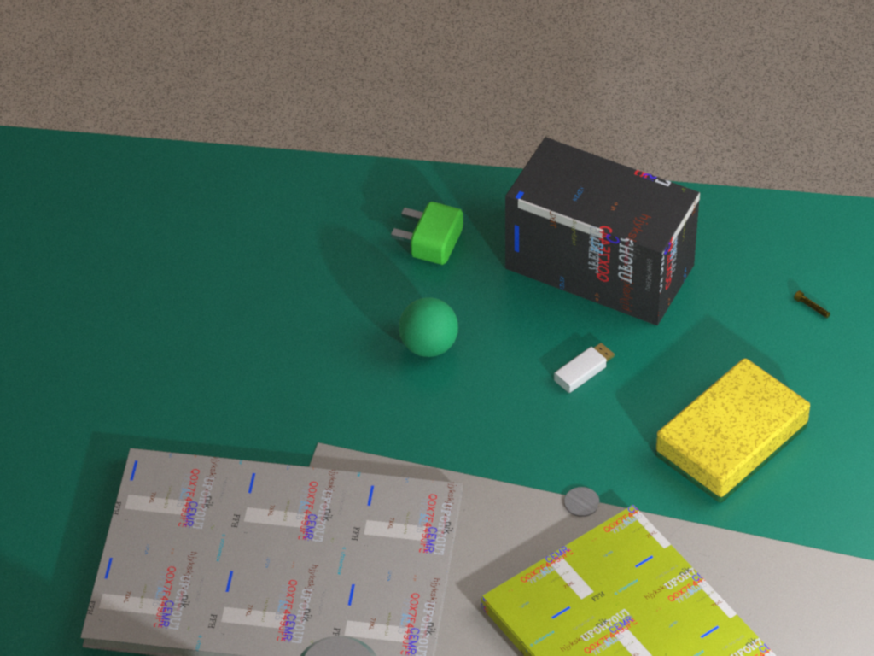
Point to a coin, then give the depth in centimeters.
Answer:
[581, 501], 205.2 centimeters

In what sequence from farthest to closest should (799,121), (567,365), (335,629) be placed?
(799,121) > (567,365) > (335,629)

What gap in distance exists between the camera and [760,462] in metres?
2.063

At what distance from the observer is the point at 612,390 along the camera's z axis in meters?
2.118

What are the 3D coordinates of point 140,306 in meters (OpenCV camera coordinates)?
(-0.218, -0.016, 2.176)

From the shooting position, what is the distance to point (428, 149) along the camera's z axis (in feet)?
10.680

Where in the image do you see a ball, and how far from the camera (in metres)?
[428, 327], 2.109 metres

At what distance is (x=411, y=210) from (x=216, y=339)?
7.14 inches

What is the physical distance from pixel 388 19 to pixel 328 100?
0.474ft

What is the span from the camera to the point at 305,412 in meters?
2.109

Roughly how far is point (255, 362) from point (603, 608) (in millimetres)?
332

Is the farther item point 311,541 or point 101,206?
point 101,206

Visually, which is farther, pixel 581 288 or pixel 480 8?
pixel 480 8

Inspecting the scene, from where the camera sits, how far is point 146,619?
198.2 centimetres

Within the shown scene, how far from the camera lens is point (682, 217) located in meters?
2.114

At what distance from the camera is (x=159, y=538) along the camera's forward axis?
6.644 ft

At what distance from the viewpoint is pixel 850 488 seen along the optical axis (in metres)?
2.059

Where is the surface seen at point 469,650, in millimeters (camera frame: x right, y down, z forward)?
(21, 215, 1977)

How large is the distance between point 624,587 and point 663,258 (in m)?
0.251
